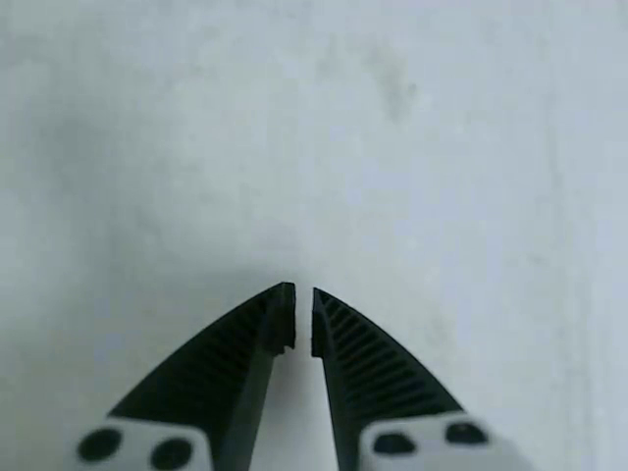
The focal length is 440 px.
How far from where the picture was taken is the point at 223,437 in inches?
3.10

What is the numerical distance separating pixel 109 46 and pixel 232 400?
126 mm

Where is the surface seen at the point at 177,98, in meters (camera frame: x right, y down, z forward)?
(-0.048, -0.045, 0.146)

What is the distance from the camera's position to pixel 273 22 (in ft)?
0.486

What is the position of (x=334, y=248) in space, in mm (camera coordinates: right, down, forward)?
(4, 4, 139)

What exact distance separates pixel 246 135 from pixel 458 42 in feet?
0.248

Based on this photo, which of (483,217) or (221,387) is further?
(483,217)

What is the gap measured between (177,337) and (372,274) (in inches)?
2.52

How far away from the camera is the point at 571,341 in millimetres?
133

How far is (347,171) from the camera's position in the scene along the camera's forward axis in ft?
0.464

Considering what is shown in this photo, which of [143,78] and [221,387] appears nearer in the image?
[221,387]

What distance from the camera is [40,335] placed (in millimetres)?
139

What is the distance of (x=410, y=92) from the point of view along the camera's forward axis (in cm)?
14.4

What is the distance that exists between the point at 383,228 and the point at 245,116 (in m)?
0.058

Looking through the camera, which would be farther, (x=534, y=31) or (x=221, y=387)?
(x=534, y=31)

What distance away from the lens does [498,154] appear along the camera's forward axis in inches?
5.53

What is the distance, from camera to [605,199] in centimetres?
13.8

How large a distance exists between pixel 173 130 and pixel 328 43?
0.192 ft

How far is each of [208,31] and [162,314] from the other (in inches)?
3.70

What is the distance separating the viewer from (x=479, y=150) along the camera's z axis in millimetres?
141

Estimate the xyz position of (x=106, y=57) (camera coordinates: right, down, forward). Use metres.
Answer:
(-0.072, -0.060, 0.149)
